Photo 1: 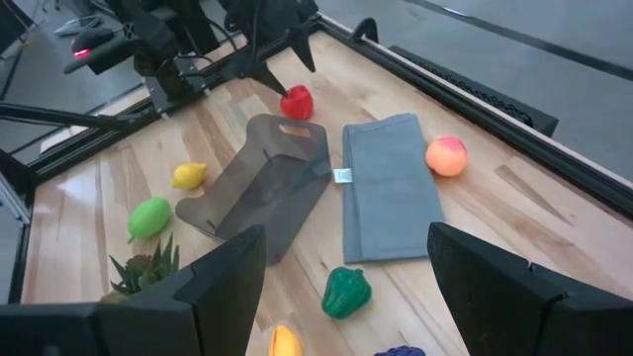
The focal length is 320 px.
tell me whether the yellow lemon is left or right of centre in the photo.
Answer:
Left.
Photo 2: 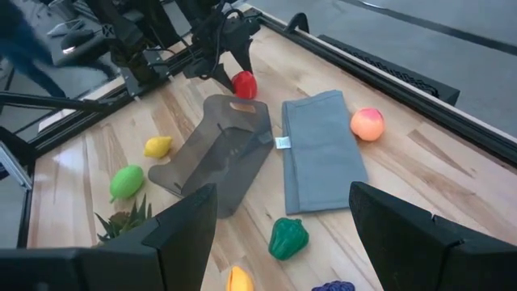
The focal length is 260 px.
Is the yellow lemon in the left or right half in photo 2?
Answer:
Left.
